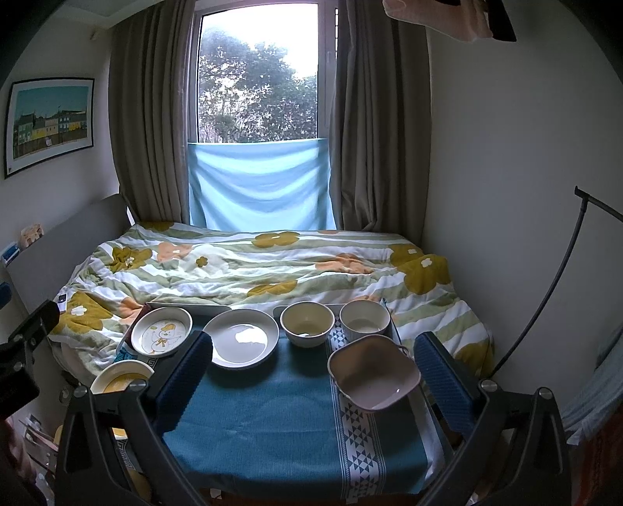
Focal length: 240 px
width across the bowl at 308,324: 11.5 cm
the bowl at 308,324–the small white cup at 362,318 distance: 13.0 cm
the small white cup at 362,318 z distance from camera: 55.5 cm
